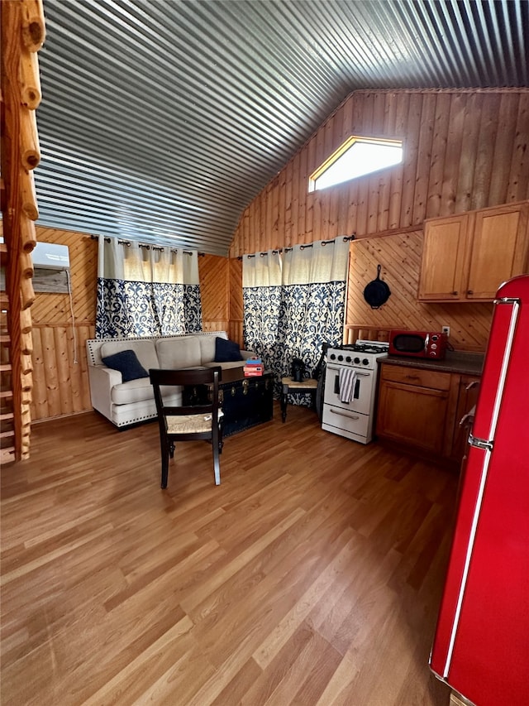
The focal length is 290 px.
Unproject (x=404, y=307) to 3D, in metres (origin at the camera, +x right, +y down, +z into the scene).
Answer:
(1.62, -0.52, 3.29)

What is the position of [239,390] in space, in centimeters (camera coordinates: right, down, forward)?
(-28, 42, 319)

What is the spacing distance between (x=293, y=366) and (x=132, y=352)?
2150 mm

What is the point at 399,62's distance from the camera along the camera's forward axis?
8.84 ft

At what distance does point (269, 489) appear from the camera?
2262 millimetres

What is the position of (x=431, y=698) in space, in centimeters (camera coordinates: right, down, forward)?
(61, 127, 105)

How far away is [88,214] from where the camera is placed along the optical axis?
3.59 meters

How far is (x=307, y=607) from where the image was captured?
1.37m

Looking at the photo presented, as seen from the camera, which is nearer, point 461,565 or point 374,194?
point 461,565

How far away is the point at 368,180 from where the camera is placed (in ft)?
11.4

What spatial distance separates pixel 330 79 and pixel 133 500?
4524mm

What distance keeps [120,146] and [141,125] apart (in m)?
0.34

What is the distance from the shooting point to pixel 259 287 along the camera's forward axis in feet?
15.5

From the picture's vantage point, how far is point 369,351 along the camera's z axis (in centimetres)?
306

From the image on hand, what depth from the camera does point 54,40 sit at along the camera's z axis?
7.02 feet

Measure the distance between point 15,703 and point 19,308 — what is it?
5.25 feet

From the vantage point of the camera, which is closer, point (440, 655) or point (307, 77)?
point (440, 655)

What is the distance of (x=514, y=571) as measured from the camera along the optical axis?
85cm

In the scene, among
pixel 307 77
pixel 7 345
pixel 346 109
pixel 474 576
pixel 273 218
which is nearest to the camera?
pixel 474 576

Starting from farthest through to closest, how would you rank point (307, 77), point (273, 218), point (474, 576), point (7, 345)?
point (273, 218) > point (307, 77) > point (7, 345) > point (474, 576)

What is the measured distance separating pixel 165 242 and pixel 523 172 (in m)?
4.30

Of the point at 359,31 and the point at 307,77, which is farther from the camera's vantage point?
the point at 307,77

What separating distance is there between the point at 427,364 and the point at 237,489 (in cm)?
199
